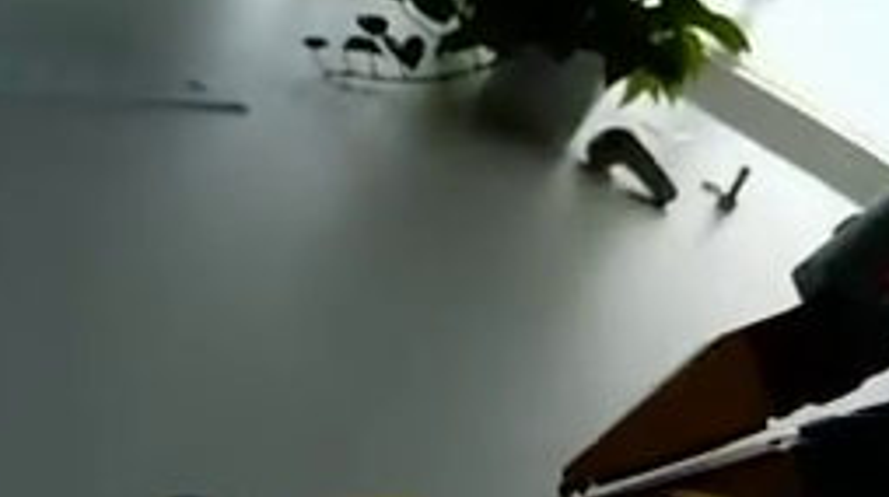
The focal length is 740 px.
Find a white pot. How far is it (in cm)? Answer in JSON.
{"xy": [537, 96], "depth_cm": 87.8}
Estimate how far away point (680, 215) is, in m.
0.88
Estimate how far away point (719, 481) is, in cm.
13.8
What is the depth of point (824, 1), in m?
2.35
